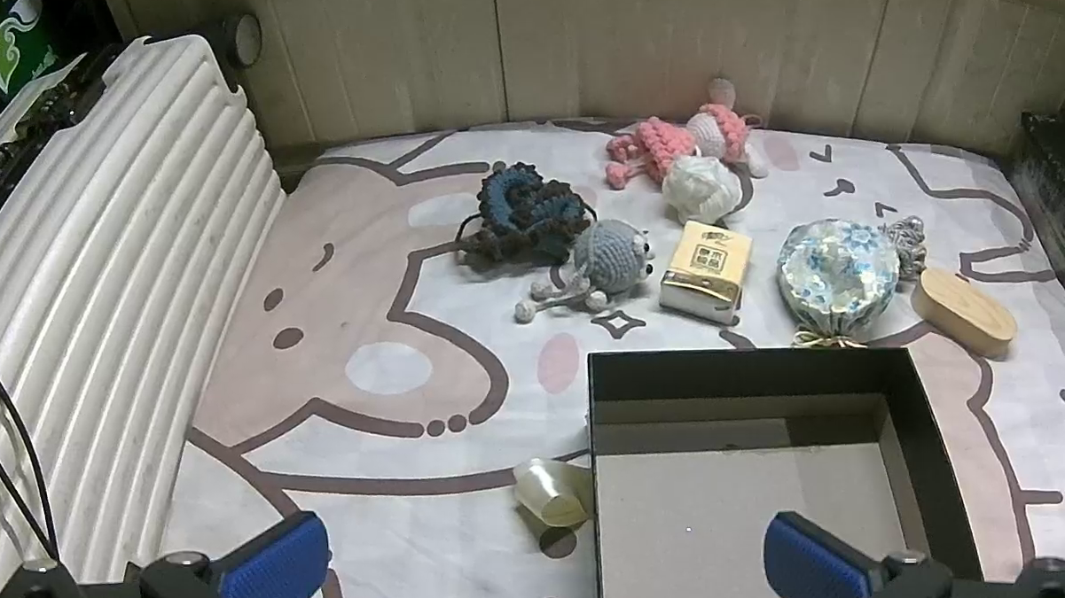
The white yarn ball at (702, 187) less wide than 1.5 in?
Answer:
No.
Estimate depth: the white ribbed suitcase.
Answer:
13.4 in from the camera.
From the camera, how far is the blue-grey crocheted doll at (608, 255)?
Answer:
17.7 in.
